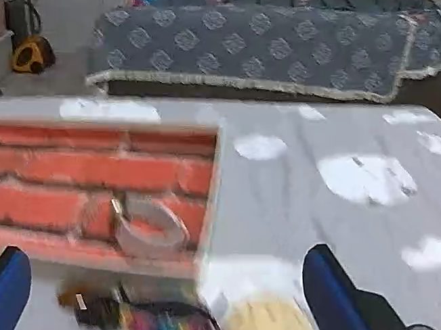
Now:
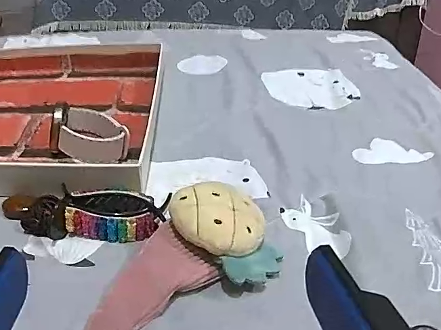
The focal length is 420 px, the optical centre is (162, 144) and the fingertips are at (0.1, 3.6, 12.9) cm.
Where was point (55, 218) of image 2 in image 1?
[110, 316]
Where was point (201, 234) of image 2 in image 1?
out of view
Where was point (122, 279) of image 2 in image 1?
out of view
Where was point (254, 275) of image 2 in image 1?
out of view
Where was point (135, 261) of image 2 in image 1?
out of view
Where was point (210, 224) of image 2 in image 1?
out of view
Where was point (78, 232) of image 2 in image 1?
out of view
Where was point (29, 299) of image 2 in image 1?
out of view
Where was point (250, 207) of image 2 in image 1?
[302, 325]
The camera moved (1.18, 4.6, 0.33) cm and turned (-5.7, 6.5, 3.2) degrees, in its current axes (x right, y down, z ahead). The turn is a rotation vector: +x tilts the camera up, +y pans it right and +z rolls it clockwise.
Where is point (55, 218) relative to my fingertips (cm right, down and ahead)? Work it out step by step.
Match in image 1: (110, 316)
Lens distortion: too large to triangulate
Estimated depth: about 26.9 cm
Right of the camera: about -7.1 cm
Down from the camera: about 4.9 cm
Offset = (right, down, depth) - fingertips = (-7.1, 4.9, 26.9) - (0.1, 3.6, 12.9) = (-7.2, 1.3, 14.0) cm
Between the fingers? no
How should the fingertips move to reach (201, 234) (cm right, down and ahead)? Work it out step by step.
Match in image 1: out of view, so can't triangulate
Estimated depth: about 22.7 cm
Right of the camera: about 2.2 cm
Down from the camera: about 5.0 cm
Offset = (right, down, depth) - fingertips = (2.2, 5.0, 22.7) - (0.1, 3.6, 12.9) = (2.1, 1.4, 9.8) cm
Between the fingers? no
